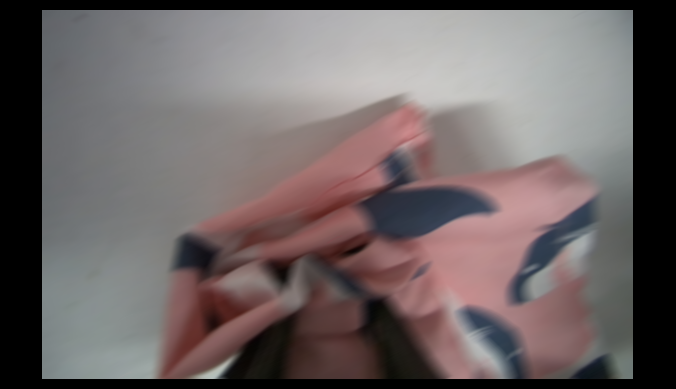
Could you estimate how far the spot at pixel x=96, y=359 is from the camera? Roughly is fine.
84 mm
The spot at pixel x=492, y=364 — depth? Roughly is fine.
117 mm
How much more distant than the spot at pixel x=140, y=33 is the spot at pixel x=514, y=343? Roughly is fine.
46 mm
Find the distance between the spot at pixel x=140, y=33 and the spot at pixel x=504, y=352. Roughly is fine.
219 mm
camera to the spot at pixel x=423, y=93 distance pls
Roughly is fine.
98 mm
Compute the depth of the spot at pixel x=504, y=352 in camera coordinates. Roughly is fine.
118 mm
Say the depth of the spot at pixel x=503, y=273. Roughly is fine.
103 mm
